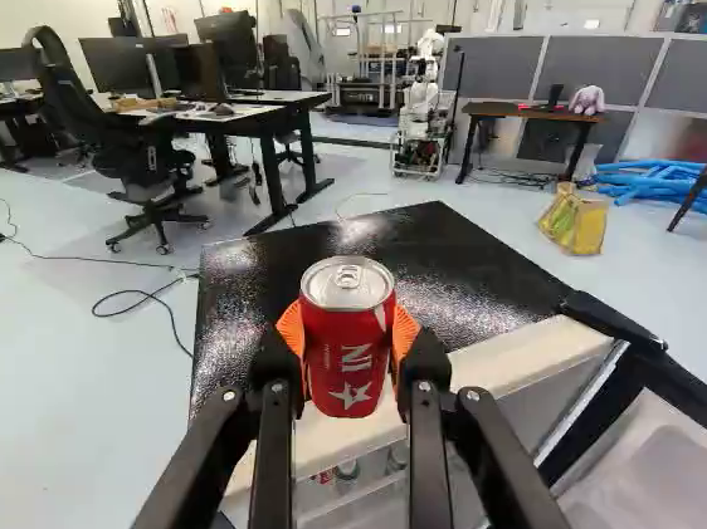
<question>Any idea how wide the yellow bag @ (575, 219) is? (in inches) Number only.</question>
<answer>15.0</answer>
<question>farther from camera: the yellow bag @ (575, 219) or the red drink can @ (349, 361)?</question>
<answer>yellow bag</answer>
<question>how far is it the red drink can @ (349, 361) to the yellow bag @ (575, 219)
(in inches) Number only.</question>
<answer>86.5</answer>
